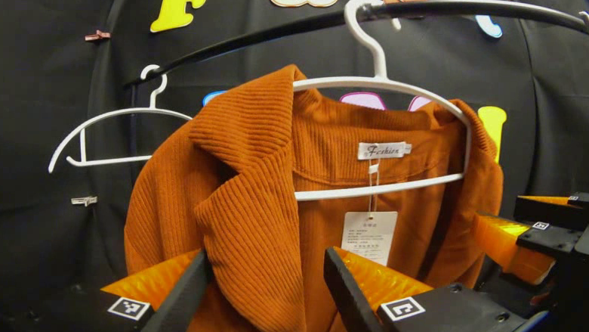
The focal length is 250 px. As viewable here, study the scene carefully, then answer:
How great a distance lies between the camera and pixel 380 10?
0.17 m

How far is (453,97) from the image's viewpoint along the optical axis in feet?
2.12

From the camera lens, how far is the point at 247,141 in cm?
14.1

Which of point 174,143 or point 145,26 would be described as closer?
point 174,143

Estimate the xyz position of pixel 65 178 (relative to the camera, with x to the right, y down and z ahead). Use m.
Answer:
(-0.833, 0.088, 0.587)

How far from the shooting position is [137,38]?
26.71 inches

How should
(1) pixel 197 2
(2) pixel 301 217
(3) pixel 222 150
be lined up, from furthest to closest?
(1) pixel 197 2 → (2) pixel 301 217 → (3) pixel 222 150

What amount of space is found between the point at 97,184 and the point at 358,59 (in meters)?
1.10

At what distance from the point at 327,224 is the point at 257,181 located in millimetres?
111

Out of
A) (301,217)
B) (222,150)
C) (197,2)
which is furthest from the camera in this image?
(197,2)

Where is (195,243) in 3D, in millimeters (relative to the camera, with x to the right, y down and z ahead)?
(-67, 63, 151)

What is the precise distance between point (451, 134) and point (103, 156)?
3.422 ft

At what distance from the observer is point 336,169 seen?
0.20 metres

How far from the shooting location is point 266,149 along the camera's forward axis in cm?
14.1

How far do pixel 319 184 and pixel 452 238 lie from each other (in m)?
0.18

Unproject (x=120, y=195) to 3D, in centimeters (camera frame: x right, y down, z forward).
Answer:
(-66.7, 15.1, 75.7)

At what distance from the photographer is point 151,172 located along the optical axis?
0.15 m

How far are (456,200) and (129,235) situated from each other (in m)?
0.32

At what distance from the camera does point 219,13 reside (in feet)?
2.21

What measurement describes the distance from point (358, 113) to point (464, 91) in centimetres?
72.5

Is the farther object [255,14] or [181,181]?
[255,14]

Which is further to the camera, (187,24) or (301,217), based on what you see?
(187,24)

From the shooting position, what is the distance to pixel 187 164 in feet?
0.50
